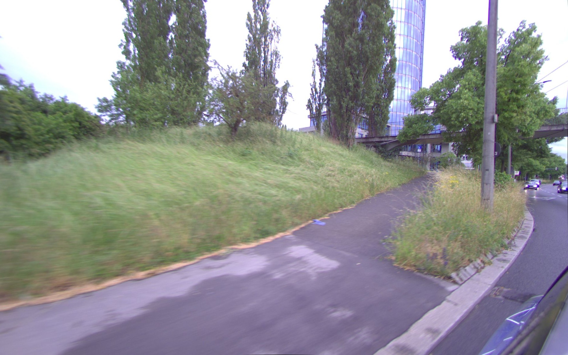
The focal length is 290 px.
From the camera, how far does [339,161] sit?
1532 cm

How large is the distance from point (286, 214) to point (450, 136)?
18.3 m

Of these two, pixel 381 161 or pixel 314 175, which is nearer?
pixel 314 175

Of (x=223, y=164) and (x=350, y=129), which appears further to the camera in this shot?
(x=350, y=129)

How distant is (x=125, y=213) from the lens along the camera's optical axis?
475 centimetres

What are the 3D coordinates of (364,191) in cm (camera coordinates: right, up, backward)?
(338, -69, -1179)

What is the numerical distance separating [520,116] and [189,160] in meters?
16.9

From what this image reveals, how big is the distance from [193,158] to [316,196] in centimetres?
463

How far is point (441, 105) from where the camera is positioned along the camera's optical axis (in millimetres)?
20102

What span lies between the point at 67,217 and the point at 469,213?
24.9 ft

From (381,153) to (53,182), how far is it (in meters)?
24.8

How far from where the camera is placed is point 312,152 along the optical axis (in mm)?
15325

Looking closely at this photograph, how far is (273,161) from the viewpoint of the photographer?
38.2ft

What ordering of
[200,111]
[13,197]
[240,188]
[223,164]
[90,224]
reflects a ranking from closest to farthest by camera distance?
[90,224]
[13,197]
[240,188]
[223,164]
[200,111]

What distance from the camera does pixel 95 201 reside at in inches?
182

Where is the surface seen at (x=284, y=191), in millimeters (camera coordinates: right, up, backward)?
(114, -481, -8365)

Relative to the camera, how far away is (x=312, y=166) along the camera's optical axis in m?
12.5

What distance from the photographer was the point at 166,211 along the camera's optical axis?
16.8 ft

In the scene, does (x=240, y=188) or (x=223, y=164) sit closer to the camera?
(x=240, y=188)

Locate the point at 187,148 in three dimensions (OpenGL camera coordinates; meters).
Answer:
(-3.50, 0.93, -11.08)

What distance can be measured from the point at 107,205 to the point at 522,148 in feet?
148

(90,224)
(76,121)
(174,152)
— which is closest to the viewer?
(90,224)

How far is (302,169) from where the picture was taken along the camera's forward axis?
37.4 feet
